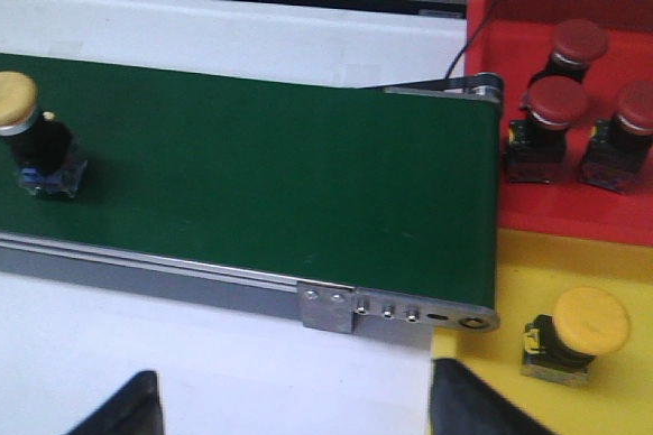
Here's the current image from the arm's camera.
Input: Seen from the camera, does reaching the cap seen at x=591, y=324 from its right put the hand between the metal bracket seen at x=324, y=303 and the cap seen at x=591, y=324?
[A] no
[B] yes
Output: [A]
Input: If the cap seen at x=591, y=324 were moved slightly rightward in the frame, would it get farther from the metal bracket in the image?
[A] no
[B] yes
Output: [B]
Input: Should the camera swing left or right to bring the yellow tray seen at x=604, y=417 toward the centre of the view?
[A] right
[B] left
Output: [A]
